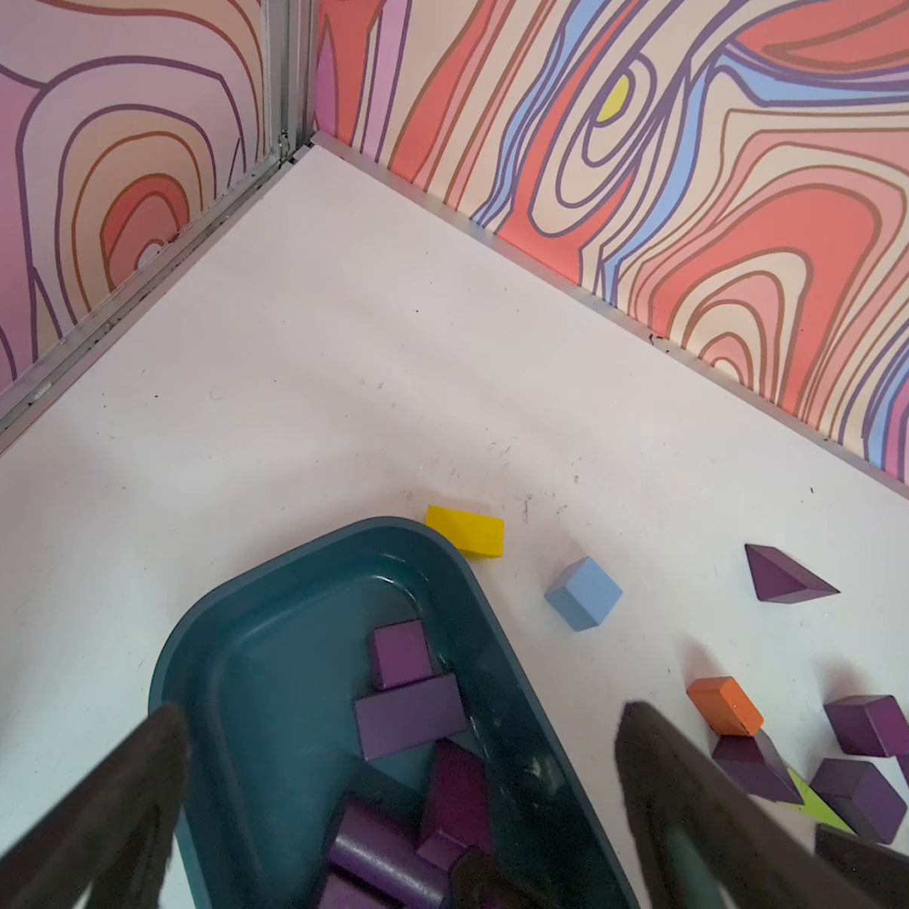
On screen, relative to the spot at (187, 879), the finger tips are higher.
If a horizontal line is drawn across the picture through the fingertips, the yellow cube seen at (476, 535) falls above it.
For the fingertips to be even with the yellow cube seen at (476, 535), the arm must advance 0.21 meters.
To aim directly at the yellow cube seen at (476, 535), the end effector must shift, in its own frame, down.
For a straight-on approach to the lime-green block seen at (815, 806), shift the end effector 0.25 meters to the right and 0.24 meters down.
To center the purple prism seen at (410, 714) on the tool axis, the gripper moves 0.01 meters to the right and 0.17 meters down.
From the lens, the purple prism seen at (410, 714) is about 0.29 meters away.
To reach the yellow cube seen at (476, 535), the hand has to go right.
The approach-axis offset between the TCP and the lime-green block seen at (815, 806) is 0.12 meters.
